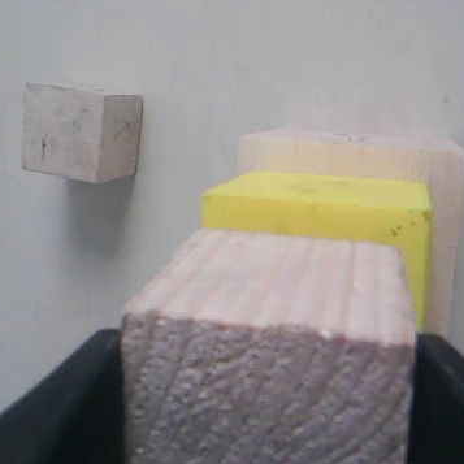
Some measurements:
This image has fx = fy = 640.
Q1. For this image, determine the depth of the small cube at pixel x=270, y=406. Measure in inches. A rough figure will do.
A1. Roughly 4 in.

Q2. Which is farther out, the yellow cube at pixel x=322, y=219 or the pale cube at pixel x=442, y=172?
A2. The pale cube.

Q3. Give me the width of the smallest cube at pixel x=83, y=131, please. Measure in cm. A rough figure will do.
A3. Roughly 5 cm.

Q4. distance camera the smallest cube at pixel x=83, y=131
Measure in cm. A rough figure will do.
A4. Roughly 28 cm.

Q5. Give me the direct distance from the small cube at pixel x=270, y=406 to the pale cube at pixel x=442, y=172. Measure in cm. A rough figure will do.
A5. Roughly 14 cm.

